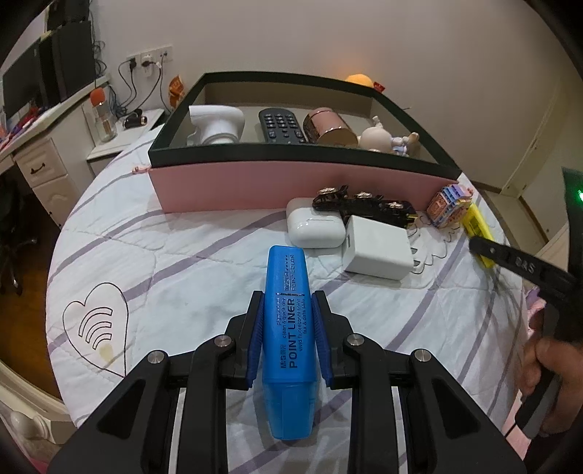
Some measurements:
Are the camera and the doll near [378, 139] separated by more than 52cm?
no
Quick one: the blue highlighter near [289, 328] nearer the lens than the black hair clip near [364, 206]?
yes
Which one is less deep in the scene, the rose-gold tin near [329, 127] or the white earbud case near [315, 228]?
the white earbud case
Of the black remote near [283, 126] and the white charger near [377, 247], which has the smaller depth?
the white charger
